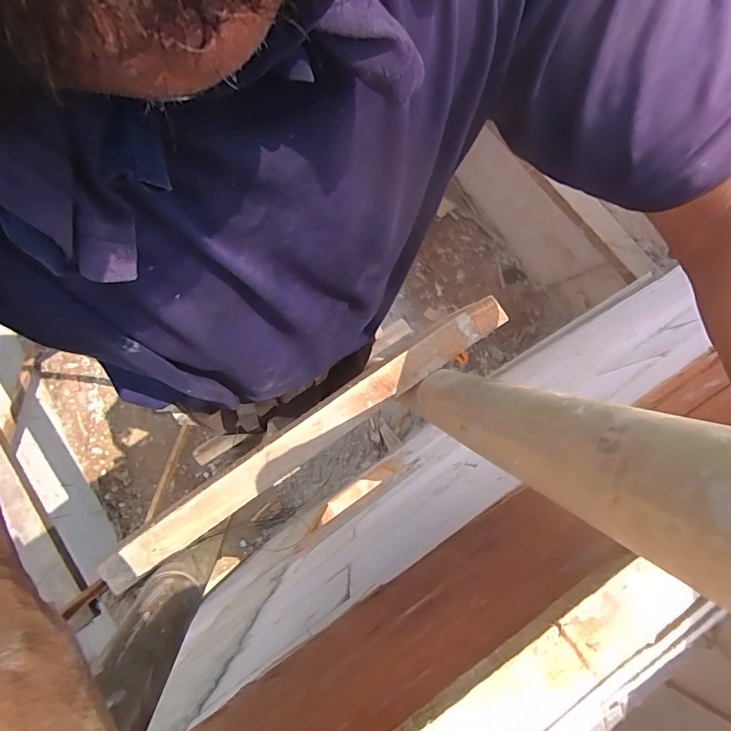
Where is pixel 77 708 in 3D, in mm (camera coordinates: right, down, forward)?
(-117, 139, 183)

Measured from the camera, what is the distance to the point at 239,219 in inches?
8.90

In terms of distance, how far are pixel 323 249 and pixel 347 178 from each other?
0.06 metres

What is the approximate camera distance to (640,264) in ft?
7.35

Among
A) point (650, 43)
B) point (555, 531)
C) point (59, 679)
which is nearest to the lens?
point (59, 679)

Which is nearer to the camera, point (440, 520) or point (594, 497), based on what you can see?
point (594, 497)

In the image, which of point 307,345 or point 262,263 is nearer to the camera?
point 262,263

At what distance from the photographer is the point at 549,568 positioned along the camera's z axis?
299 mm

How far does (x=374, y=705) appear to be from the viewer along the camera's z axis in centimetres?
27.6

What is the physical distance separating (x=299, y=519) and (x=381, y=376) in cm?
223.2

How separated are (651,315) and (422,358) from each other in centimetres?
170.0

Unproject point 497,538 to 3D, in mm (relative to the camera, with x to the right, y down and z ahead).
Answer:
(116, 153, 397)

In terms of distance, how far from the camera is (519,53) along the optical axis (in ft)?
0.75

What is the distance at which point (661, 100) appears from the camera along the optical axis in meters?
0.22

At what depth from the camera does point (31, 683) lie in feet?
0.58

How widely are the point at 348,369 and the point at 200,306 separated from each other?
1.458 ft

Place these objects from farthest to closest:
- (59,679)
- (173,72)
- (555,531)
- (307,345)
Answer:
(307,345)
(555,531)
(59,679)
(173,72)

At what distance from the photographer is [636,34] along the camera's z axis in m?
0.21

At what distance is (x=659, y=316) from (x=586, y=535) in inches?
70.47

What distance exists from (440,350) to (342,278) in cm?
19.4

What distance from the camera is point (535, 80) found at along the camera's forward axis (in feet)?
0.77

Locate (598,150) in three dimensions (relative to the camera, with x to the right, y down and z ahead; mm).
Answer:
(128, -119, 248)

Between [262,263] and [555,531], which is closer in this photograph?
[262,263]
